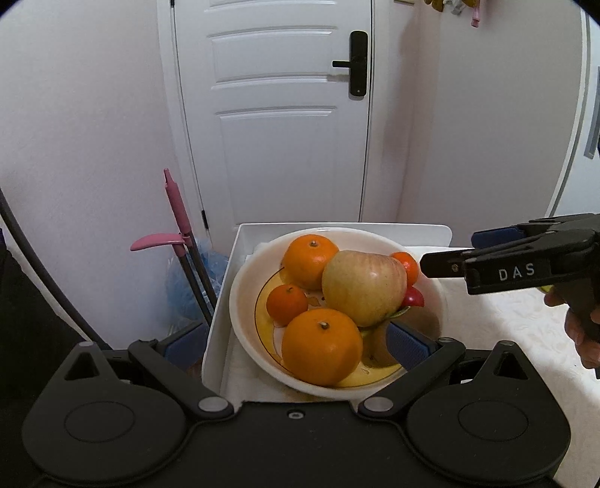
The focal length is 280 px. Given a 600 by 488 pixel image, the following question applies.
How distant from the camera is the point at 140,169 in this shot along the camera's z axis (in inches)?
32.56

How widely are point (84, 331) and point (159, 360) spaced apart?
15.32 inches

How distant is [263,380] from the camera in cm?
21.5

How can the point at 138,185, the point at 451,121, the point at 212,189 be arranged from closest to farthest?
the point at 451,121
the point at 138,185
the point at 212,189

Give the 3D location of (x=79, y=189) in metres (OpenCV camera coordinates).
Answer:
(-0.543, -0.179, 0.528)

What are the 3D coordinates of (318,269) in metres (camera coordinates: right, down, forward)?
(0.021, 0.009, 0.267)

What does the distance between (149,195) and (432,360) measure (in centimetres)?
104.8

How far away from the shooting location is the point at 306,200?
1284mm

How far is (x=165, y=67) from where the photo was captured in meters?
0.84

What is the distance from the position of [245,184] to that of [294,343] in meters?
1.14

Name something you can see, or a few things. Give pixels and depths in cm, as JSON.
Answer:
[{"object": "table", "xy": [506, 334], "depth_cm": 23.8}, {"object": "big apple", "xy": [364, 287], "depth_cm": 21.5}, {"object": "large orange", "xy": [321, 347], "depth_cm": 18.5}, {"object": "small mandarin", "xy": [287, 304], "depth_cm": 24.1}, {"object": "white tray", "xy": [225, 300], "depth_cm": 24.3}]

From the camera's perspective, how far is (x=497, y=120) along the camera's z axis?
1.599 ft

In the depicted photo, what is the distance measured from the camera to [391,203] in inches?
50.85

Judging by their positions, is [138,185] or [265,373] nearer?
[265,373]

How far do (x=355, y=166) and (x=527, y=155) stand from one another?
0.81 metres

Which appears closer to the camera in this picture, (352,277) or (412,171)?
(352,277)

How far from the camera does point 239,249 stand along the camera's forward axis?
30.2 cm

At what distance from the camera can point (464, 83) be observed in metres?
0.58
